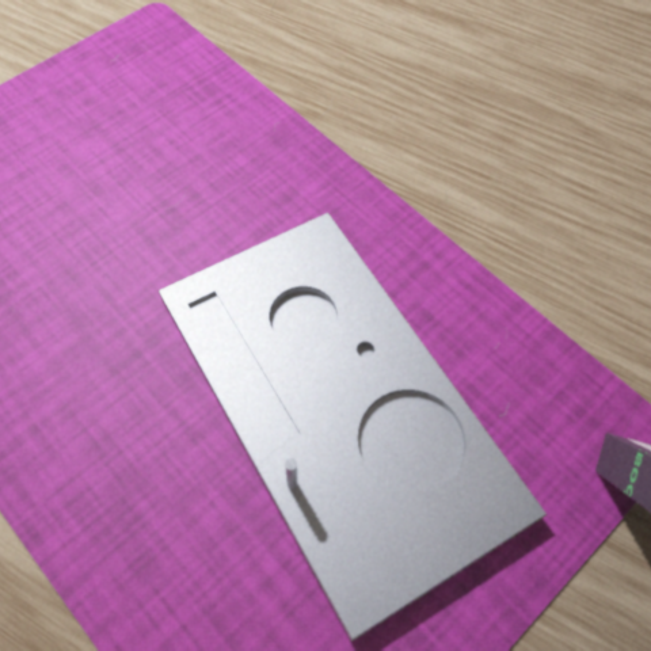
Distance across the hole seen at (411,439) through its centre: 43 mm
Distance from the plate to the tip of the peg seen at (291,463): 26 mm
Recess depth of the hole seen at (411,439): 4 mm
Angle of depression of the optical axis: 62°
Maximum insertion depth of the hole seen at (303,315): 5 mm
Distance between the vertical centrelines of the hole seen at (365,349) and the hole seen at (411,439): 43 mm
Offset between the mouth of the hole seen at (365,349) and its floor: 4 mm
